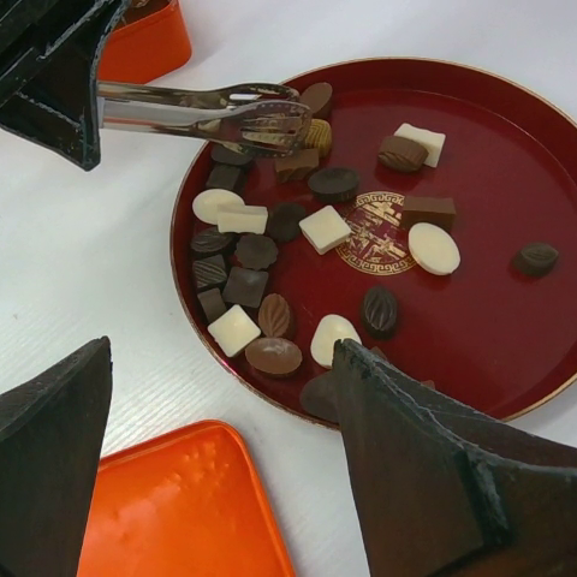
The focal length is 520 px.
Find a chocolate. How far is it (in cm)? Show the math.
Pixel: (332, 183)
Endpoints: (309, 185), (358, 185)
Size in pixels = 358 − 309 = 49 px
Actual size ≈ 3.5 cm
Distance = focal length × actual size / size in pixels = 520 × 3.5 / 49 = 37.1 cm
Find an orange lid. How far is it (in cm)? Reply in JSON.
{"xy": [180, 522], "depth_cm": 31.4}
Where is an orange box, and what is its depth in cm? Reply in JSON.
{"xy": [148, 48], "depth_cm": 46.2}
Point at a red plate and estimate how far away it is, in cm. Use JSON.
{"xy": [503, 335], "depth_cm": 32.7}
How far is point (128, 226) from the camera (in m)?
0.42
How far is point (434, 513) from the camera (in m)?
0.08
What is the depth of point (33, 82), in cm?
26.9
